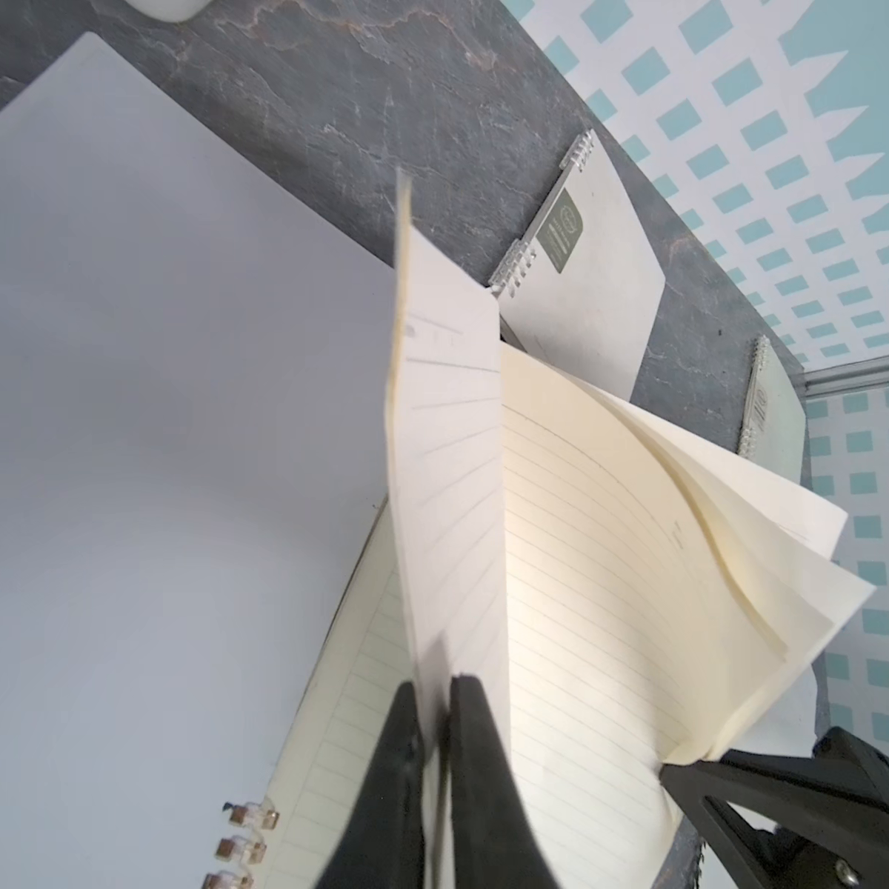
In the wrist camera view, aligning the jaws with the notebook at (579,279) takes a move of 10.9 cm right and 1.7 cm up.
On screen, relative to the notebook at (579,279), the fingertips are lower.
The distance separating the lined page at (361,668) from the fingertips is 13.8 cm.
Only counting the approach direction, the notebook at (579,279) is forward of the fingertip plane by 30.7 cm.
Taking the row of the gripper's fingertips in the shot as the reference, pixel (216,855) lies below it.
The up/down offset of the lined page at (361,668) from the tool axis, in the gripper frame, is 10.0 cm down.
